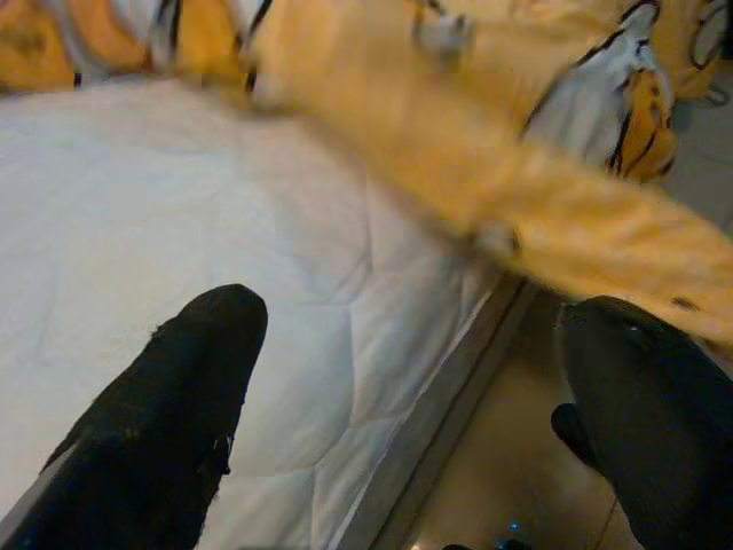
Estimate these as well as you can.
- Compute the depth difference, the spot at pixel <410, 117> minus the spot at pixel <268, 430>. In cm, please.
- ~4.5 cm
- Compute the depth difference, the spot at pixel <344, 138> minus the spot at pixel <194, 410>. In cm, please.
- ~29.9 cm
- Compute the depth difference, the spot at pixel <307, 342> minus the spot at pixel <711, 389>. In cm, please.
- ~24.1 cm
